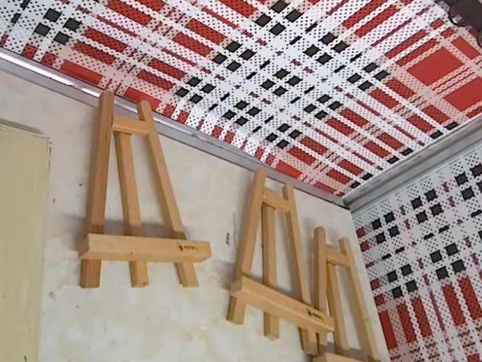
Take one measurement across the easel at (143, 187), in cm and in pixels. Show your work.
Real span ≈ 26.9 cm
Opposite edges: (143, 100), (144, 286)
Apparent span = √((144 − 143)² + (286 − 100)²) = 186 px
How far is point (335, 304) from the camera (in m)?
0.89
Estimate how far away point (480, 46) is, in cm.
76.4
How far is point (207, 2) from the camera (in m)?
0.73
